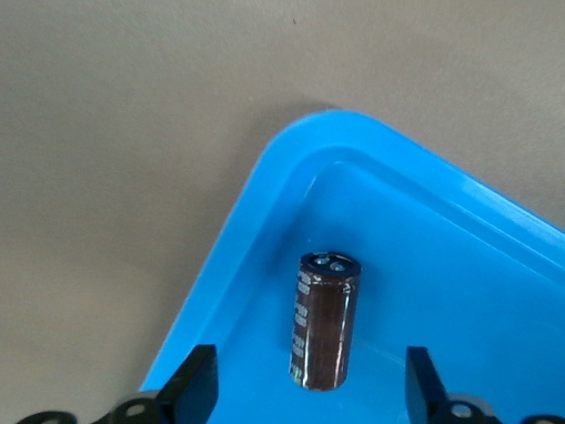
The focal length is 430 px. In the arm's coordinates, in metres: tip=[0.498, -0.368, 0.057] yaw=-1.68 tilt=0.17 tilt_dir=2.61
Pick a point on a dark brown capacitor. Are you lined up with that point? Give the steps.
Dark brown capacitor: at (324, 319)
Going straight down, the gripper lands at: (320, 333)
Offset right in the image ≈ 0.002 m
Offset up in the image ≈ 0.007 m
Image right, in the arm's axes = (cos(yaw), sin(yaw)) = (cos(-1.68), sin(-1.68)) = (-0.109, -0.994)
Image up, in the arm's axes = (-sin(yaw), cos(yaw)) = (0.994, -0.109)
Move = offset right * image right + offset up * image up = 0.002 * (-0.109, -0.994) + 0.007 * (0.994, -0.109) = (0.007, -0.003) m
Target = tip + move = (0.498, -0.368) + (0.007, -0.003) = (0.505, -0.371) m
Length of the move = sqrt(0.007^2 + (-0.003)^2) = 0.008 m
Lined up (within 0.02 m)? 0.008 < 0.02, so yes
